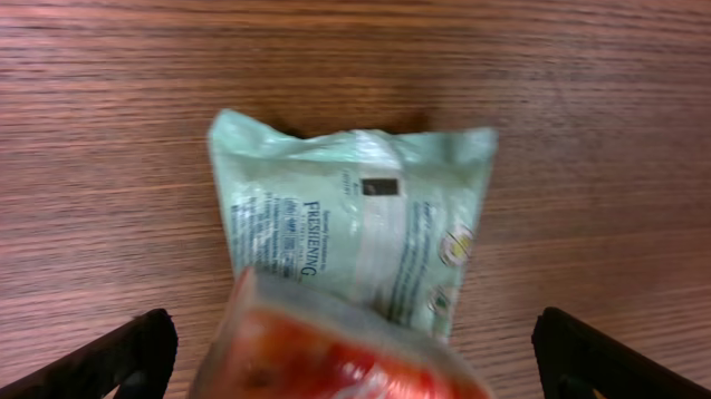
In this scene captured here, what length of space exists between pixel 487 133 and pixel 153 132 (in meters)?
0.102

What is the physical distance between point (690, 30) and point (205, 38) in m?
0.166

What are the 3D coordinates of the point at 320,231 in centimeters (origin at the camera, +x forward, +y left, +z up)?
(9.7, 0.9, -0.8)

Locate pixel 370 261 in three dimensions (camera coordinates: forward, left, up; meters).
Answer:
(0.103, -0.004, -0.018)

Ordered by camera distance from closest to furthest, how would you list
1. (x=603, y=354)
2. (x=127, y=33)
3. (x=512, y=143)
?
(x=603, y=354)
(x=127, y=33)
(x=512, y=143)

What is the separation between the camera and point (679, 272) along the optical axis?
0.180m

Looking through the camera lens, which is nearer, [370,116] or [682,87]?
[370,116]

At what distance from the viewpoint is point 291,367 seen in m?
0.071

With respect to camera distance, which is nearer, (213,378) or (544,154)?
(213,378)

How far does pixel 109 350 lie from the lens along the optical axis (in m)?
0.072

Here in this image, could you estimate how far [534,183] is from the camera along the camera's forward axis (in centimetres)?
14.0

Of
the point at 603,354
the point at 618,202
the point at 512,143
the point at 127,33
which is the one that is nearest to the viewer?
the point at 603,354

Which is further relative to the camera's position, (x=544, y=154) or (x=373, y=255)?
(x=544, y=154)

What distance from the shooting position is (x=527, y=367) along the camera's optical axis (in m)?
0.183

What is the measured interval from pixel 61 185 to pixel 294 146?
0.070 meters

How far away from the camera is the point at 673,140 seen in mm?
148

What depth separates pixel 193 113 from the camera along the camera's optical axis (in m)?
0.105

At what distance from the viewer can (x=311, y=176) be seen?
96mm

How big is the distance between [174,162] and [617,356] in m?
0.119

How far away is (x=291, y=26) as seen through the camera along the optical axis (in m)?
0.102

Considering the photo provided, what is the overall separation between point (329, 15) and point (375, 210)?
57 millimetres

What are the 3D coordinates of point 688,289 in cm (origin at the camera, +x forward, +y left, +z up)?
(18.7, -17.4, -4.7)

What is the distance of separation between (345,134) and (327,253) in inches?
1.35
